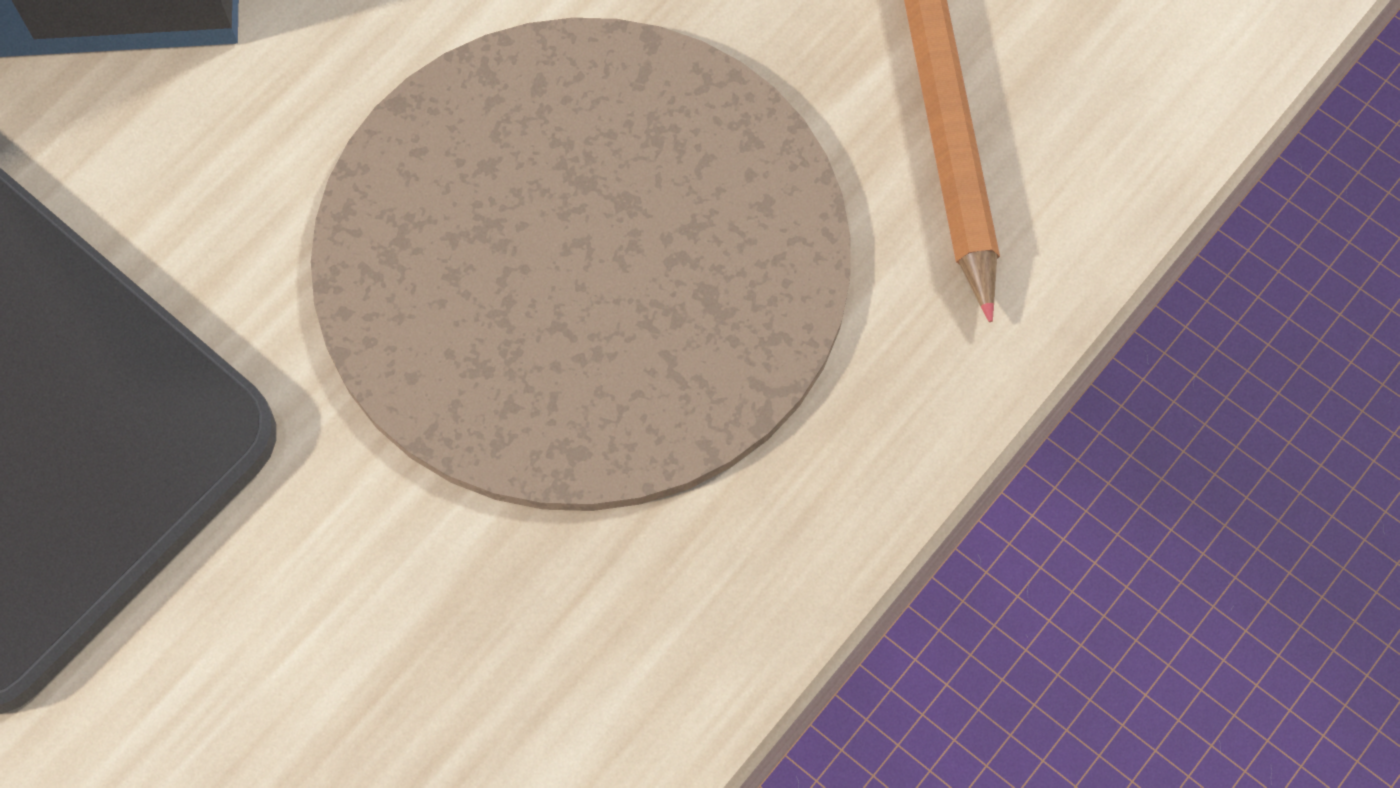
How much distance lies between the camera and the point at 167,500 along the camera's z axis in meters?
0.36

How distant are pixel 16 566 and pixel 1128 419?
1011 millimetres

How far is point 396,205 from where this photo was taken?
0.39 meters

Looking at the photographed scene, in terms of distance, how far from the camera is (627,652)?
0.36m

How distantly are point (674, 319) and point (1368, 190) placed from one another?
1078 mm

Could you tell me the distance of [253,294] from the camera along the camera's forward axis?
1.268 ft

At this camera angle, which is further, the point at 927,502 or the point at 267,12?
the point at 267,12

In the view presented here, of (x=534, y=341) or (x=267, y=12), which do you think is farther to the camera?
(x=267, y=12)

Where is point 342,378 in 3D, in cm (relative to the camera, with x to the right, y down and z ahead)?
(-6.8, -0.3, 37.6)

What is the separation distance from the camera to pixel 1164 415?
1286 millimetres

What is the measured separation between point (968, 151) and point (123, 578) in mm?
179

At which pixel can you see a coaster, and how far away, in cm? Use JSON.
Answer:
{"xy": [581, 263], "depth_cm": 38.5}

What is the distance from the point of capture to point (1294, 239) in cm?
133.4

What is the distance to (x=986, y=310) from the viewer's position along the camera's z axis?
0.38 metres

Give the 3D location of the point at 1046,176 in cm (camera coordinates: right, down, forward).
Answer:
(6.9, -4.3, 39.7)

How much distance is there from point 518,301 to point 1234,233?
1.04 meters

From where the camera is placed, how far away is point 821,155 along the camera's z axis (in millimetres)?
394
